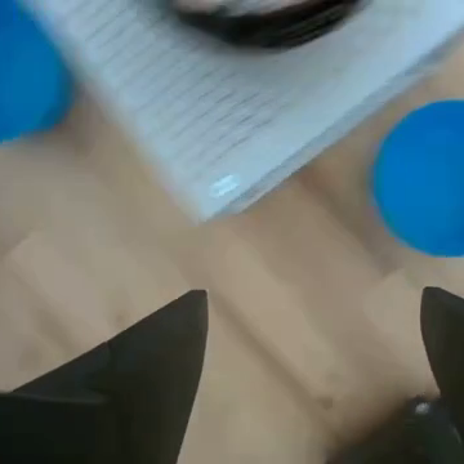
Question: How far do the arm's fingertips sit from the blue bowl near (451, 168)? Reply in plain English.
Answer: roughly 286mm

